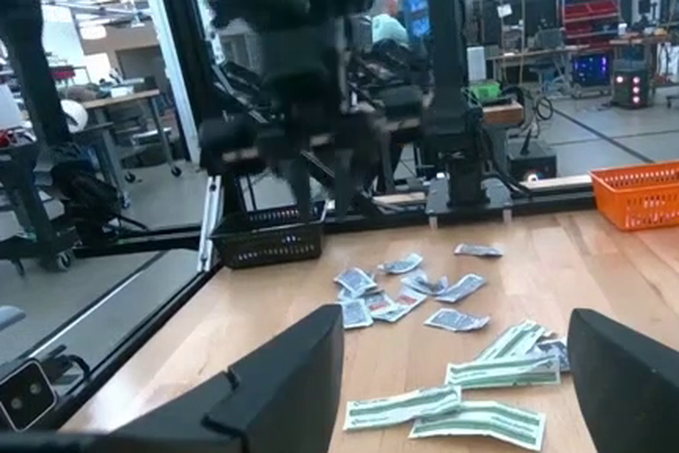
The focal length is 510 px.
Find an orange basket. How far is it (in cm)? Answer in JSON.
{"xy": [673, 192], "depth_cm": 62.6}
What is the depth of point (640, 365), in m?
0.079
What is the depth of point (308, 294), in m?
0.586
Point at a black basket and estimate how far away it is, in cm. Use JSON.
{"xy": [264, 236], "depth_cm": 67.6}
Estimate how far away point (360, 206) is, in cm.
79.3
